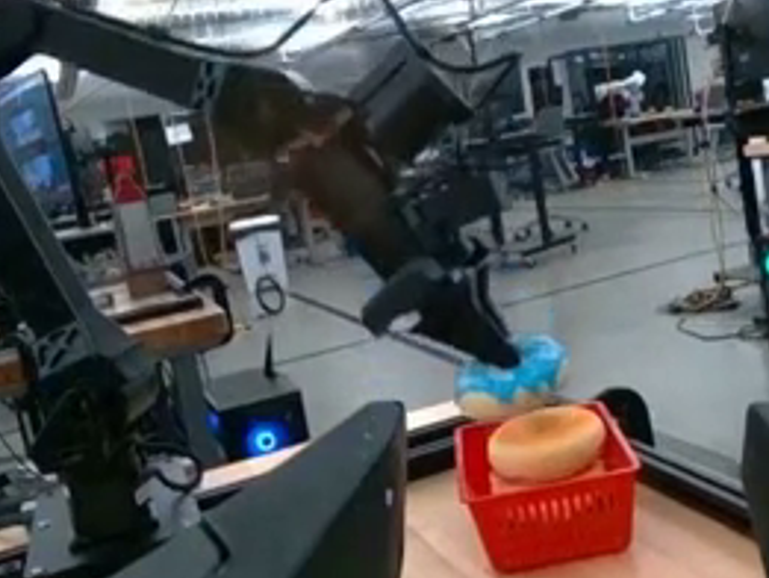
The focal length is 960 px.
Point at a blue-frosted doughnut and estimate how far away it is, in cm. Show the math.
Location: (496, 390)
Opposite edges: (460, 407), (564, 352)
Size in the image = sqrt((564 - 460)^2 + (407 - 352)^2) = 118 px
Real size: about 8.3 cm
Depth = focal length * real size / size in the image = 960 * 8.3 / 118 = 67.5 cm
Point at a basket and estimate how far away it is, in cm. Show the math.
Location: (543, 523)
Opposite edges: (465, 503), (639, 470)
Size in the image = sqrt((639 - 465)^2 + (503 - 470)^2) = 177 px
Real size: about 10.8 cm
Depth = focal length * real size / size in the image = 960 * 10.8 / 177 = 58.6 cm
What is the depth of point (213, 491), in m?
0.78
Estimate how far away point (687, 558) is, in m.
0.57
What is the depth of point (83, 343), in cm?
68.6
